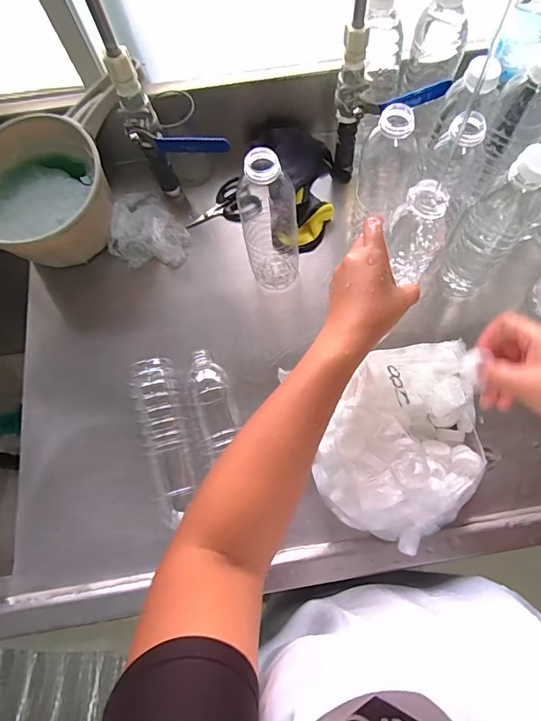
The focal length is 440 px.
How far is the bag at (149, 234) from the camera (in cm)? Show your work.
Opposite edges: (109, 236), (190, 236)
Real size ~ 11.0 cm
Size in pixels = 190 - 109 = 81 px
Distance = focal length * real size / size in pixels = 440 * 11.0 / 81 = 59.8 cm
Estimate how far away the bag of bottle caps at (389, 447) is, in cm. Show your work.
Opposite edges: (411, 345), (410, 556)
Real size ~ 22.5 cm
Size in pixels = sqrt((411 - 410)**2 + (556 - 345)**2) = 211 px
Distance = focal length * real size / size in pixels = 440 * 22.5 / 211 = 46.9 cm
